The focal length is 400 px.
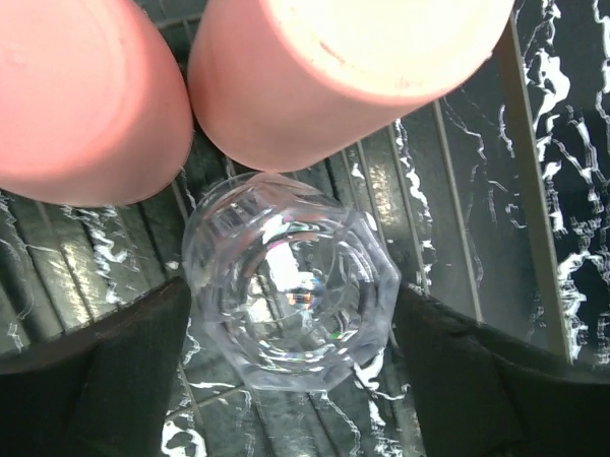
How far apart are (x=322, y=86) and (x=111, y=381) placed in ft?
0.248

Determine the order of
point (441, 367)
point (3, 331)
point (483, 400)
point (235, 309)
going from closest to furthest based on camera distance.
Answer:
point (483, 400) < point (441, 367) < point (235, 309) < point (3, 331)

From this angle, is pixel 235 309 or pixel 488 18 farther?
pixel 235 309

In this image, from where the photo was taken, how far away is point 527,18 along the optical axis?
0.271m

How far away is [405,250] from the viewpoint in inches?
10.45

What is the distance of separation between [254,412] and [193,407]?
3.9 cm

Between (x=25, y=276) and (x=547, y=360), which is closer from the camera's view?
(x=547, y=360)

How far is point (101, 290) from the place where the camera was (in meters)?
0.214

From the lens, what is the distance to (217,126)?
0.521 feet

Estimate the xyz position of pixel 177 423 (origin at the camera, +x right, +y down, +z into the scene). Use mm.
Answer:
(-78, 119, 235)

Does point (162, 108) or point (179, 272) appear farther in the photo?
point (179, 272)

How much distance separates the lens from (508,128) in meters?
0.277

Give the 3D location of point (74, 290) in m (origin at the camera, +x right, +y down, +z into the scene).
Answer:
(-0.125, 0.034, 0.210)

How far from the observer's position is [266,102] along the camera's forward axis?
10.6cm

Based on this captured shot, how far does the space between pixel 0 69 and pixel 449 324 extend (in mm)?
118

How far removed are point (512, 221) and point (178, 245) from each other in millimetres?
232

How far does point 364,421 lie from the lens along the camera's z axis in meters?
0.273

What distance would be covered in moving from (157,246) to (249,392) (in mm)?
108

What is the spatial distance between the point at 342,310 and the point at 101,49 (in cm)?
10.0

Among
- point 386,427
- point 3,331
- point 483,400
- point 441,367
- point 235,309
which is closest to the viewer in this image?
point 483,400

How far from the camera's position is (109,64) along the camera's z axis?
0.088 m

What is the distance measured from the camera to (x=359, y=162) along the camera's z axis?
0.815 ft

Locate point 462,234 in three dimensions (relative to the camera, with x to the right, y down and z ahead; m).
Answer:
(0.109, 0.004, 0.277)
